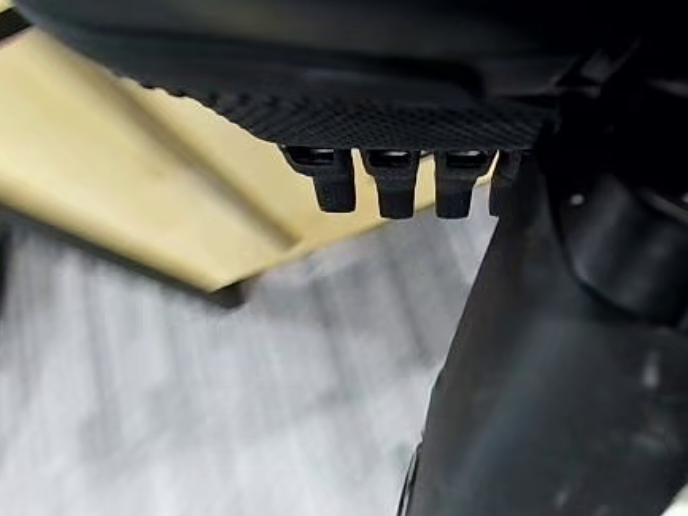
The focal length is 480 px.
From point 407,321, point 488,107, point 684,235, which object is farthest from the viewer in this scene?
point 407,321

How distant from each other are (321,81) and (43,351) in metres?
0.93

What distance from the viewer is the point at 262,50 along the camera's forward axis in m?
0.05

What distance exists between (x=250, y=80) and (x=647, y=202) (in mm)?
46

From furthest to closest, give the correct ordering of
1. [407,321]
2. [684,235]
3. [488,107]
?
[407,321], [488,107], [684,235]

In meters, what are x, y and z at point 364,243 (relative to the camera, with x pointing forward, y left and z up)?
(0.687, -0.031, 0.020)

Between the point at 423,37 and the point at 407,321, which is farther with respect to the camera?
the point at 407,321

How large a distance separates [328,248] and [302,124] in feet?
2.04

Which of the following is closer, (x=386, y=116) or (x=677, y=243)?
(x=677, y=243)

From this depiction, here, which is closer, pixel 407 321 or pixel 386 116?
pixel 386 116

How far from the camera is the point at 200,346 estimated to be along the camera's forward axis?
2.428 ft

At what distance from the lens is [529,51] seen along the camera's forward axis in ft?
0.15

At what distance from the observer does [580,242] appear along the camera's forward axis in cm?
4.2

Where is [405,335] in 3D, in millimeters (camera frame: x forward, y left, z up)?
(629, -82, -103)

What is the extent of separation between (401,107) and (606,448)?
0.161 ft

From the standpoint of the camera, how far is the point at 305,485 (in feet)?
2.02

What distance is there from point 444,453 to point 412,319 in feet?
1.89

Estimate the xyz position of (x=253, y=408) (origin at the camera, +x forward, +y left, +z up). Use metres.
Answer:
(0.676, 0.118, -0.203)

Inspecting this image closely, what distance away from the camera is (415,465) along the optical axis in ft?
0.25

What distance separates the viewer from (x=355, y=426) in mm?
616

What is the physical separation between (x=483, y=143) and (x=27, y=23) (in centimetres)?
26.4

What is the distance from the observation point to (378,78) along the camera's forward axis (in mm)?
54

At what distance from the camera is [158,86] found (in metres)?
0.07
